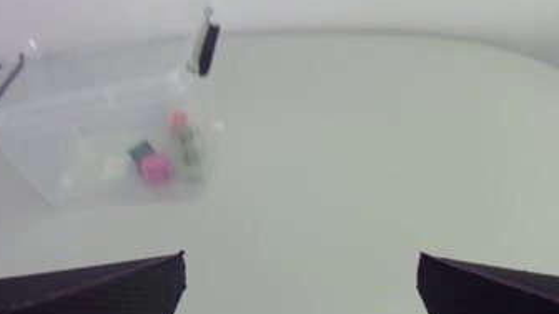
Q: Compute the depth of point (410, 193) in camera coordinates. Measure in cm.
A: Approx. 40.9 centimeters.
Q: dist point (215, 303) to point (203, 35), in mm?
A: Approx. 265 millimeters.
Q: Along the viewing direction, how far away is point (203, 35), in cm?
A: Approx. 36.6 centimeters.
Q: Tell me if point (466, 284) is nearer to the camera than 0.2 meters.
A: Yes.
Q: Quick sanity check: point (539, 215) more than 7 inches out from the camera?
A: Yes.
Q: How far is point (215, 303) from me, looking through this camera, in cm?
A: Approx. 34.2 centimeters.
